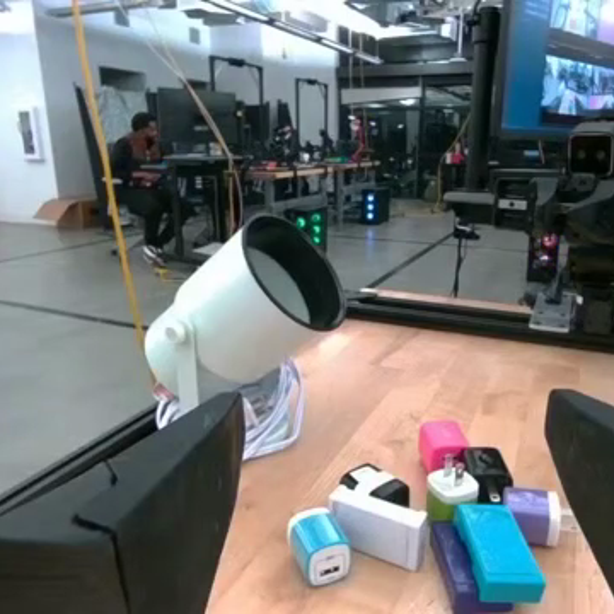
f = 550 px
Input: A puck slides from the teal charger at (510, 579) horizontally toward the right border of the image. Will it go over the image's central vertical line?
Output: No.
Input: From the camera's view, is it false that the teal charger is to the left of the gripper?
Output: Yes.
